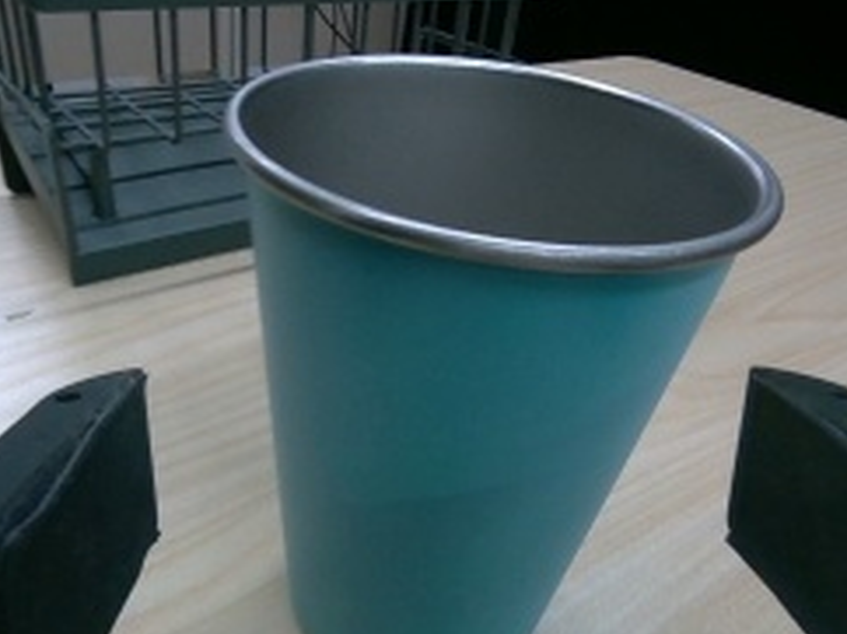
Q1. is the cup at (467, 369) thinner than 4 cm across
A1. nope

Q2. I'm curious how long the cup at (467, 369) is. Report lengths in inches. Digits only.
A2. 4.2

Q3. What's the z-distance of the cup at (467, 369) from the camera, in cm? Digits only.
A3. 10.3

